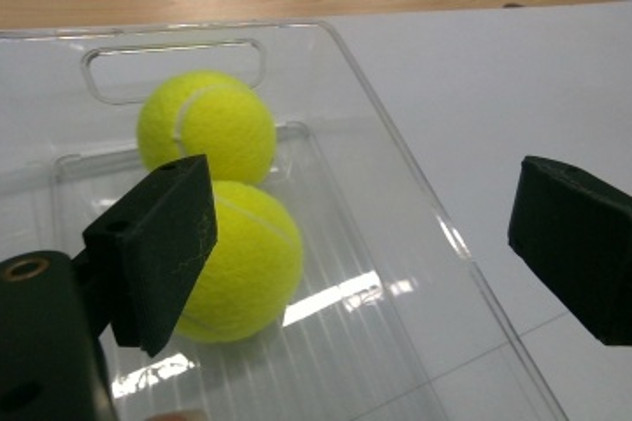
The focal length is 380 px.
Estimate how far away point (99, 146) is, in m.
0.223
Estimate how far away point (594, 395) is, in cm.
20.5
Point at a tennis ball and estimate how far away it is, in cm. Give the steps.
Pixel: (206, 116)
Endpoints: (138, 114), (274, 133)
Size in the image = √((274 − 138)² + (133 − 114)²) = 137 px
Physical size ≈ 6.2 cm
Depth = focal length × physical size / size in the image = 380 × 6.2 / 137 = 17.2 cm
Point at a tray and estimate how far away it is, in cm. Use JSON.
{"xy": [394, 320], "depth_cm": 20.2}
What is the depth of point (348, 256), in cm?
21.8
